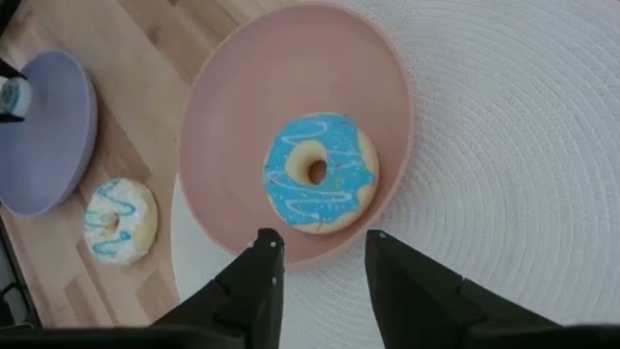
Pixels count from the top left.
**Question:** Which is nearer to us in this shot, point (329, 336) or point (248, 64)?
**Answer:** Point (329, 336).

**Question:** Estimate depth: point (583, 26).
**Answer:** 9.2 inches.

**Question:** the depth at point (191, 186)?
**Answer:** 12.4 inches.

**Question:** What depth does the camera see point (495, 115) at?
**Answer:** 9.7 inches.

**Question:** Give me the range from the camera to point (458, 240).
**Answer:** 9.7 inches.

